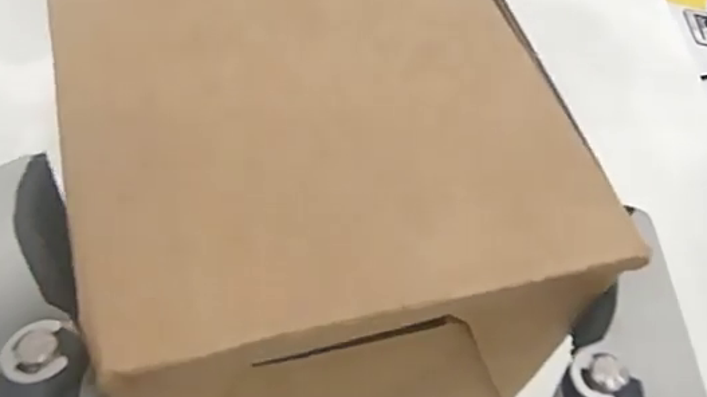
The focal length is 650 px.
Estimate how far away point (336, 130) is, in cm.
10.0
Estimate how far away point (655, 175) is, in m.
0.298
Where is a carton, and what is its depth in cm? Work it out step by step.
Location: (306, 184)
Edges: (70, 227), (597, 160)
Apparent span = √((597 − 70)² + (227 − 160)²) = 531 px
Real span ≈ 8.2 cm
Distance = focal length × real span / apparent span = 650 × 8.2 / 531 = 10.0 cm
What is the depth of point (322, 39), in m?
0.110
